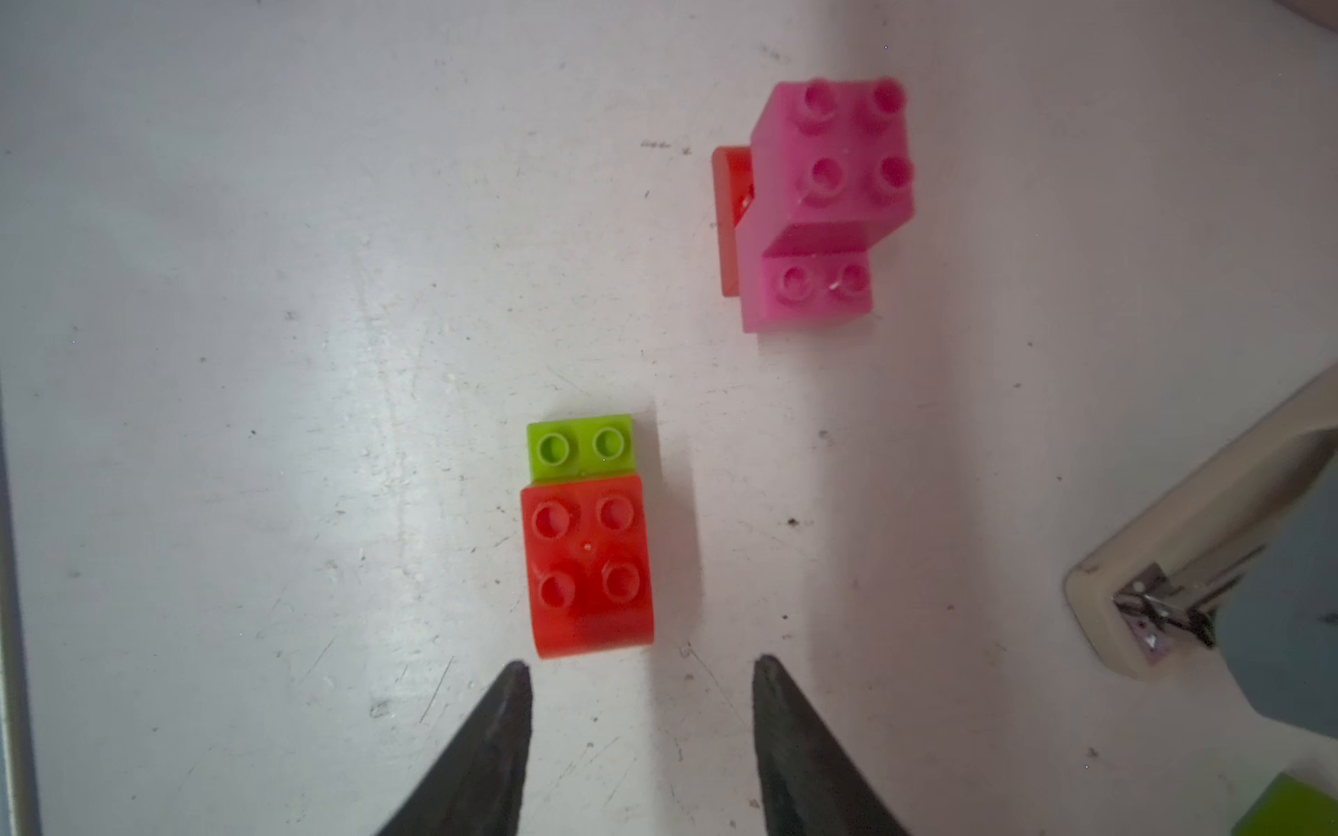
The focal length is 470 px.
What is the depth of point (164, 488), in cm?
14.7
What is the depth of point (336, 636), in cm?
15.1
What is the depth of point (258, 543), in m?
0.15
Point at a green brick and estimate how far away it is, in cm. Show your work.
Location: (578, 448)
Edges: (528, 453), (632, 443)
Size in the image = sqrt((632 - 528)^2 + (453 - 443)^2) = 104 px
Physical size: about 3.0 cm
Depth = focal length * physical size / size in the image = 470 * 3.0 / 104 = 13.6 cm
